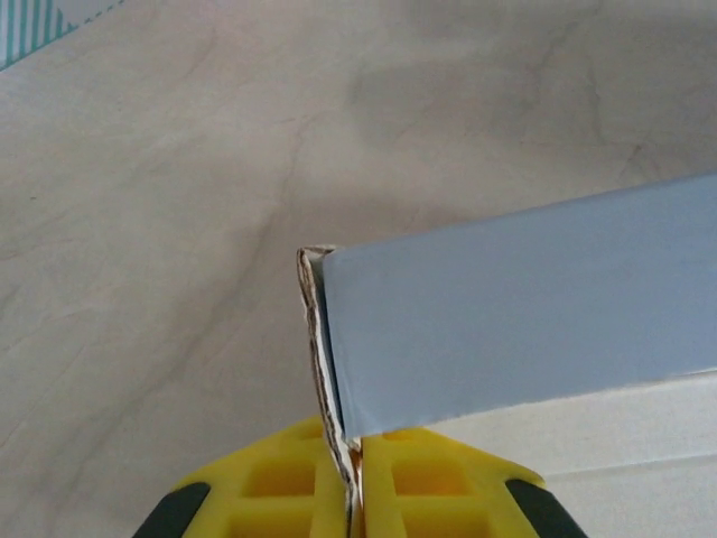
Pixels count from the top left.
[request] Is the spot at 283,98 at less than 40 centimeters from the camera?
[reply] Yes
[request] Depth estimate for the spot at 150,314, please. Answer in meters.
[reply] 0.227 meters
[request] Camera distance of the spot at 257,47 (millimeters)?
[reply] 329 millimeters
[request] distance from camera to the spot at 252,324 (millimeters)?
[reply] 214 millimeters
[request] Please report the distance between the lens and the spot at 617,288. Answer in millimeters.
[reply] 64 millimeters
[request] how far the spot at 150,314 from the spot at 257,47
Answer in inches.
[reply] 8.6 inches
